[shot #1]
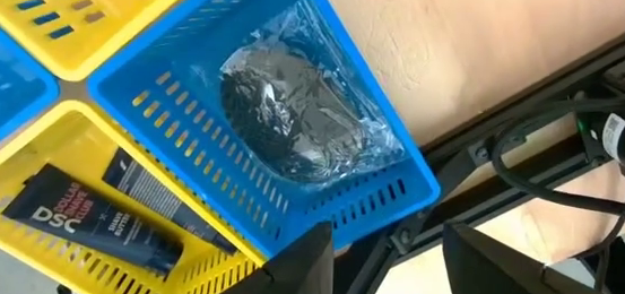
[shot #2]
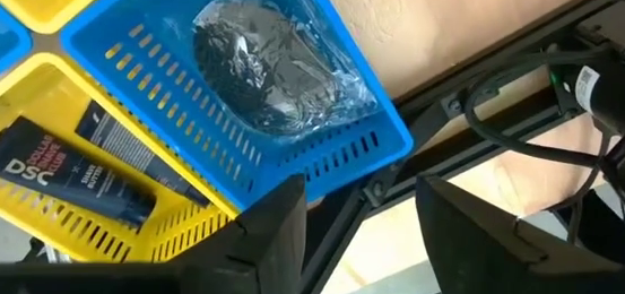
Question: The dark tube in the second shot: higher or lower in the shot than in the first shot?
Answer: Higher.

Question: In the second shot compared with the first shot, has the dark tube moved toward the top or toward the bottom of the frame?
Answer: Toward the top.

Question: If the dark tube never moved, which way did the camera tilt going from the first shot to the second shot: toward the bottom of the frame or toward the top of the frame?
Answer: Toward the bottom of the frame.

